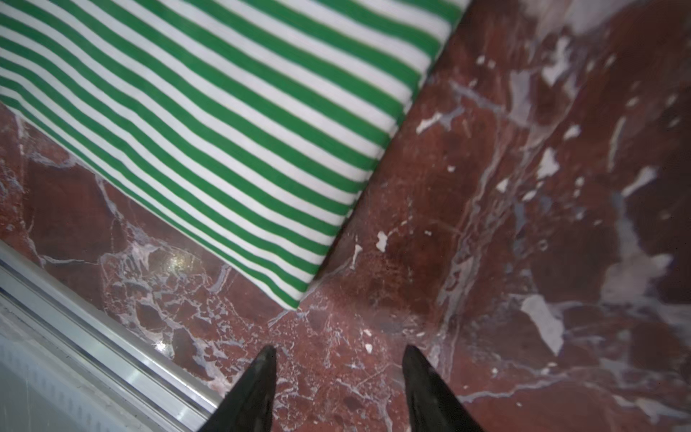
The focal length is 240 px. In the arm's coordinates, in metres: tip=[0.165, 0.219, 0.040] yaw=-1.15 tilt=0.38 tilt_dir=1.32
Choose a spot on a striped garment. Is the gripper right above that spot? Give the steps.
Striped garment: at (234, 108)
Going straight down, the gripper lands at: (352, 307)
Offset right in the image ≈ -0.041 m
Offset up in the image ≈ 0.087 m
Image right, in the arm's axes = (cos(yaw), sin(yaw)) = (cos(-1.15), sin(-1.15)) = (0.408, -0.913)
Image up, in the arm's axes = (-sin(yaw), cos(yaw)) = (0.913, 0.408)
Move = offset right * image right + offset up * image up = -0.041 * (0.408, -0.913) + 0.087 * (0.913, 0.408) = (0.063, 0.073) m
Goal = tip + move = (0.165, 0.219) + (0.063, 0.073) = (0.228, 0.292) m
Distance to move = sqrt(0.063^2 + 0.073^2) = 0.096 m
Lined up (within 0.02 m)? 0.096 >= 0.02, so no
